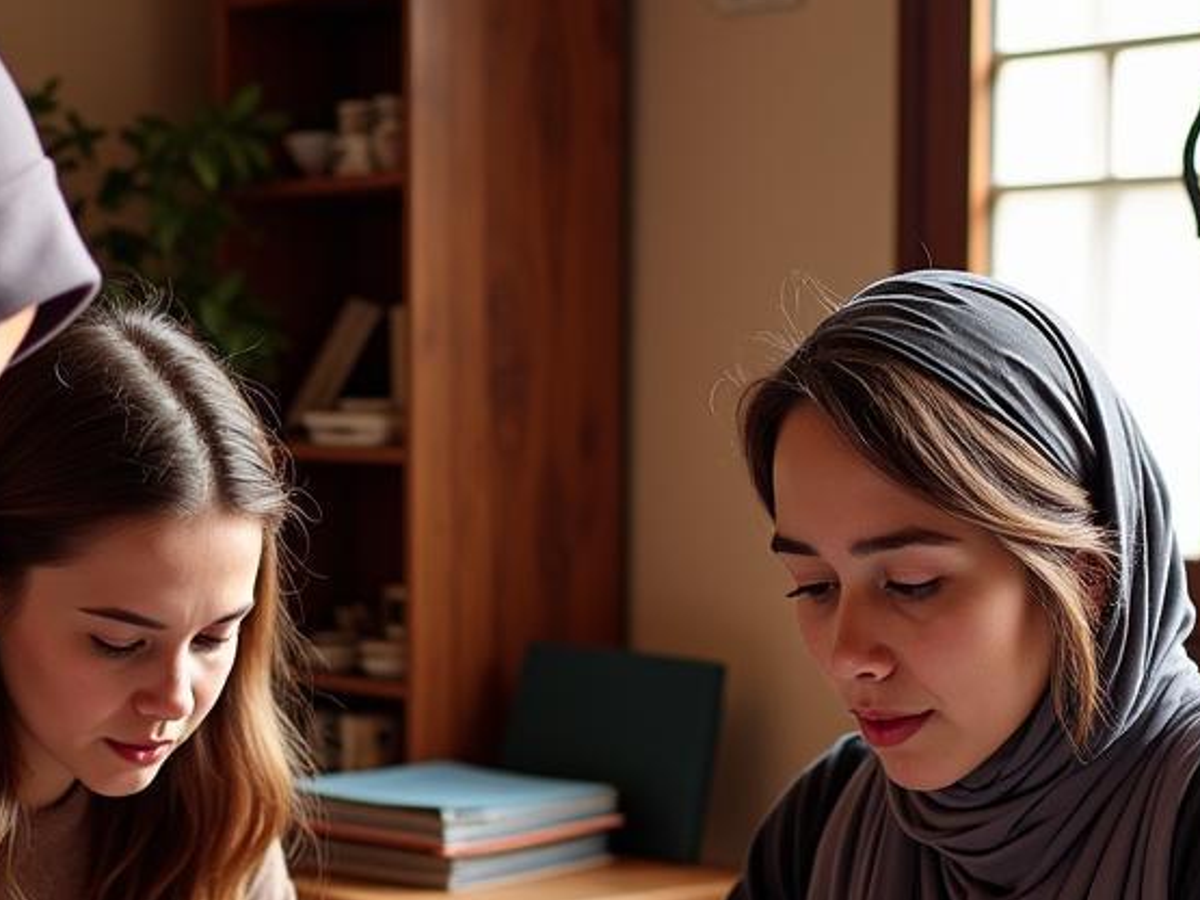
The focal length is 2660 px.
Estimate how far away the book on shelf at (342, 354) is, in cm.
403.5
